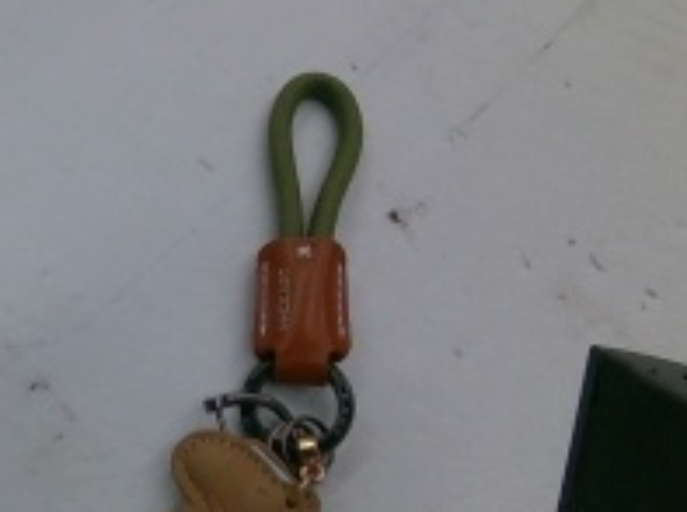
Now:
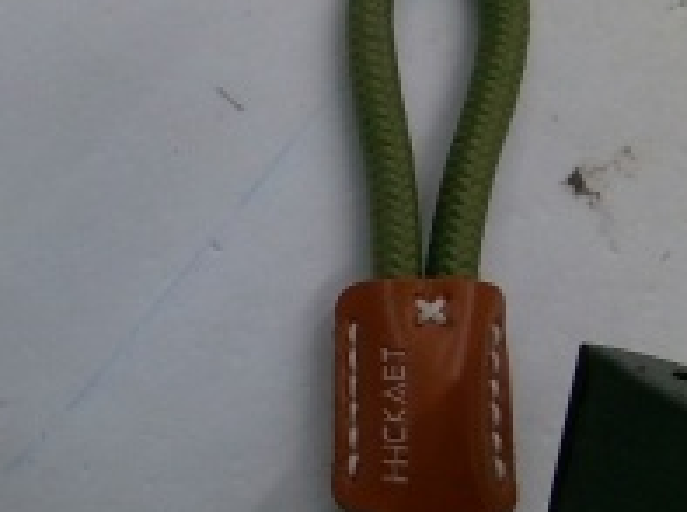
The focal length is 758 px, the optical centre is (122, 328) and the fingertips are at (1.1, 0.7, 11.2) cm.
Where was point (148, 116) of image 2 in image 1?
[161, 169]
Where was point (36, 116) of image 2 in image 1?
[99, 165]
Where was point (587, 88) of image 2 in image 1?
[399, 173]
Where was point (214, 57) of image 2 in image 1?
[197, 145]
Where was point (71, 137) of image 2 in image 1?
[118, 176]
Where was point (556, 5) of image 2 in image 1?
[382, 136]
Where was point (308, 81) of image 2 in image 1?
[248, 158]
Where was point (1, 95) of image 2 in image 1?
[81, 154]
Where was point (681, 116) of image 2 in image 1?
[451, 190]
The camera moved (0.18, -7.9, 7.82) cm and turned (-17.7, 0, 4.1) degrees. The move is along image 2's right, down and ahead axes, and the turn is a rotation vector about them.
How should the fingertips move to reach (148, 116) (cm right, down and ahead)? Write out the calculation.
Same point in image 1: (161, 169)
Lens distortion: small
With the camera's turn undone = (161, 169) rotated by (17.7, 0, -4.1) degrees = (144, -104)
Shift in y = -104 - 116 = -220 px
Pixels from centre = -104 - 328 = -432 px
Depth = (focal length * move down - pixels from centre * move ahead) / shift = (758 * (-7.9) - (-432) * 7.82) / (-220) = (-5988.2 - (-3378.24)) / (-220) = -2609.96 / (-220) = 11.9 cm
Right of the camera = (x - centre x) * depth / focal length = (148 - 122) * 11.9 / 758 = 0.4 cm
Down from the camera = (y - centre y) * depth / focal length = (116 - 328) * 11.9 / 758 = -3.3 cm
From the fingertips = (right, down, depth) - fingertips = (0.4, -3.3, 11.9) - (1.1, 0.7, 11.2) = (-0.7, -4.0, 0.7) cm
Between the fingers? no
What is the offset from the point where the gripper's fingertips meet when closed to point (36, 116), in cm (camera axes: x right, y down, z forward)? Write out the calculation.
Same point in image 1: (99, 165)
Lens distortion: small
With the camera's turn undone = (99, 165) rotated by (17.7, 0, -4.1) degrees = (74, -104)
Shift in y = -104 - 116 = -220 px
Pixels from centre = -104 - 328 = -432 px
Depth = (focal length * move down - pixels from centre * move ahead) / shift = (758 * (-7.9) - (-432) * 7.82) / (-220) = (-5988.2 - (-3378.24)) / (-220) = -2609.96 / (-220) = 11.9 cm
Right of the camera = (x - centre x) * depth / focal length = (36 - 122) * 11.9 / 758 = -1.4 cm
Down from the camera = (y - centre y) * depth / focal length = (116 - 328) * 11.9 / 758 = -3.3 cm
From the fingertips = (right, down, depth) - fingertips = (-1.4, -3.3, 11.9) - (1.1, 0.7, 11.2) = (-2.5, -4.0, 0.7) cm
Between the fingers? no
